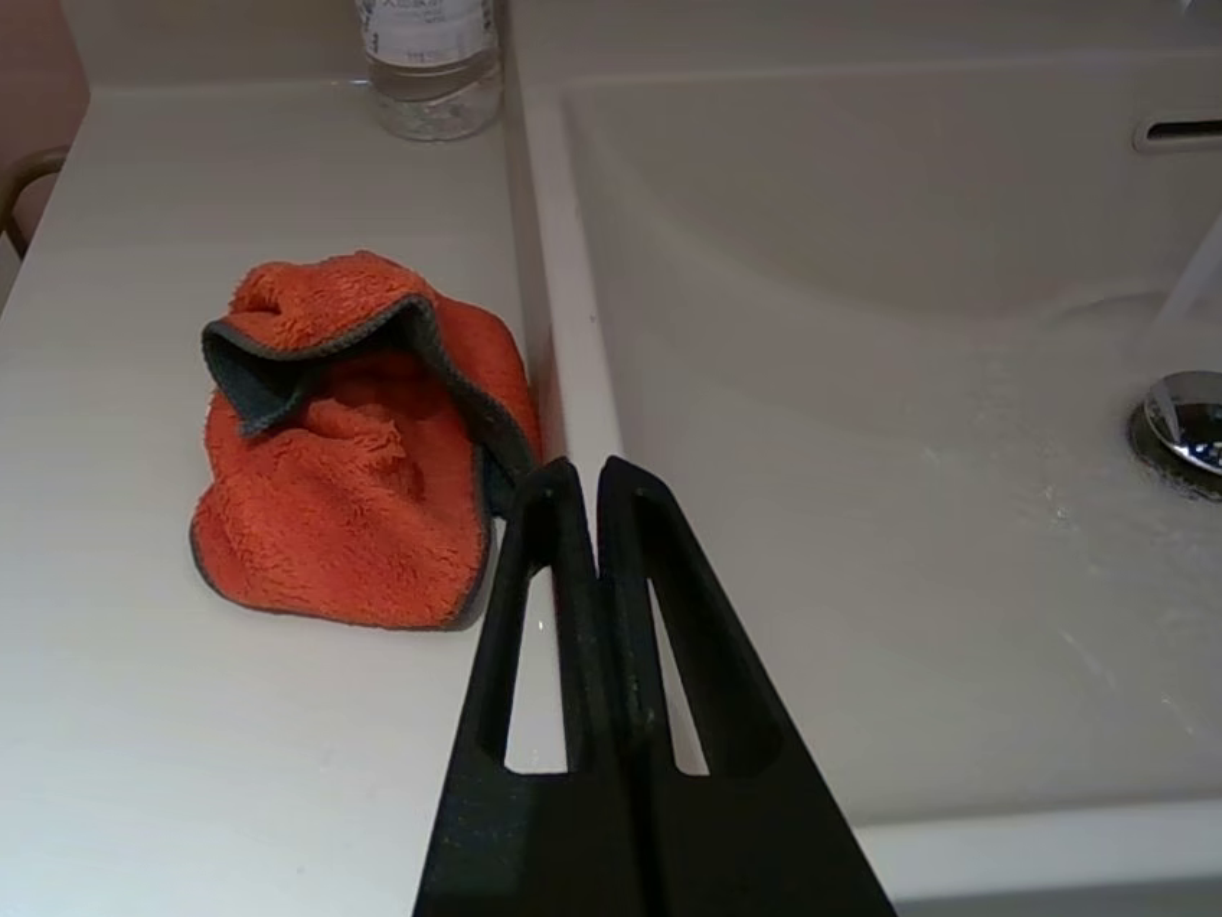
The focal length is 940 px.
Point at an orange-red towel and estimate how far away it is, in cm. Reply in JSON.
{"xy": [372, 444], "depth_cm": 28.1}
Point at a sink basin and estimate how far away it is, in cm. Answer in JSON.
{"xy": [1097, 661], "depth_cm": 34.3}
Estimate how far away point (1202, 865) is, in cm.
19.6
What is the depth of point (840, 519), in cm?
37.5
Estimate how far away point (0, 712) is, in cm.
27.3
